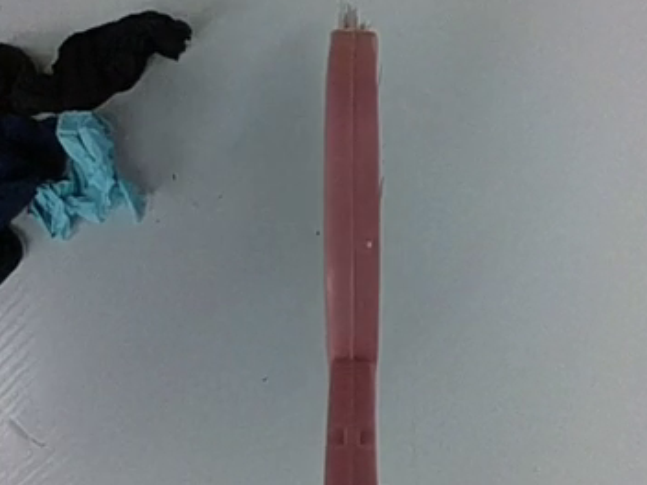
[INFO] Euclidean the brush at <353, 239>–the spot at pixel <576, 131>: 31.5 centimetres
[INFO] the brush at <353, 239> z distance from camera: 11.1 centimetres
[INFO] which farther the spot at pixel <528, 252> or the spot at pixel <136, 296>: the spot at pixel <528, 252>
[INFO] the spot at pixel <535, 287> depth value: 36.1 centimetres
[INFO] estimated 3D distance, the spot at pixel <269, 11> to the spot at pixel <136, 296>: 14.9 centimetres
